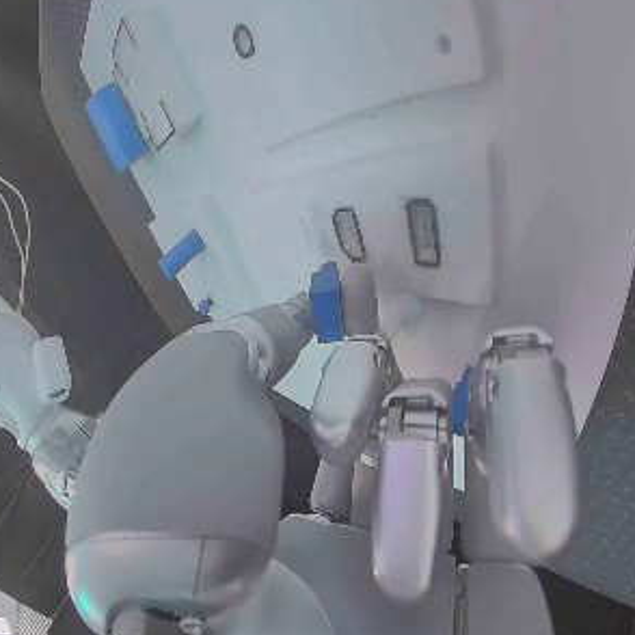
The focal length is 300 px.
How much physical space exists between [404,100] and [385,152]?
0.021m

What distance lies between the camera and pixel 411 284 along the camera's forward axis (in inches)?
5.19

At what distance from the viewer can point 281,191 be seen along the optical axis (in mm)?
158

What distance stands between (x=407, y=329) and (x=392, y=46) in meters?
0.108

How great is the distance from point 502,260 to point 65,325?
3.702 ft

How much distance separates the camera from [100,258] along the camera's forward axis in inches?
31.53

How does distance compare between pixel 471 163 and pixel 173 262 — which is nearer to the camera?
pixel 471 163

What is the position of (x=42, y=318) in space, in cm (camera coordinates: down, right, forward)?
(-2.1, -89.5, 69.8)

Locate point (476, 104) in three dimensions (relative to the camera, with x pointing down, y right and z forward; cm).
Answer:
(-5.5, 5.1, 7.9)

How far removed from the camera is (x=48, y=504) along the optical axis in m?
0.695

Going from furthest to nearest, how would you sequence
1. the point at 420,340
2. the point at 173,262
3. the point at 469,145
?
the point at 173,262
the point at 420,340
the point at 469,145

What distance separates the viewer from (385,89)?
0.294 feet

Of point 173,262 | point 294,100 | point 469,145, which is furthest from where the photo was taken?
point 173,262

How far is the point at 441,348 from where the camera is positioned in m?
0.144

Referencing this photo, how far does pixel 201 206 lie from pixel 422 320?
18.4 cm

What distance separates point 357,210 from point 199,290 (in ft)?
0.779

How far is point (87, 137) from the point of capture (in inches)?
13.39

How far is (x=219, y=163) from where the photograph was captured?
0.181m

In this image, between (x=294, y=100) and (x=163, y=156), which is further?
(x=163, y=156)

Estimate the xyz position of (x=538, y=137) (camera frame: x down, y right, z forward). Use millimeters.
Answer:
(-46, 68, 71)

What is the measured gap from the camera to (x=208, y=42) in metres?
0.122

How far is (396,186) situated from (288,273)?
0.335 feet

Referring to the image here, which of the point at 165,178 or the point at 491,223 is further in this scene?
the point at 165,178
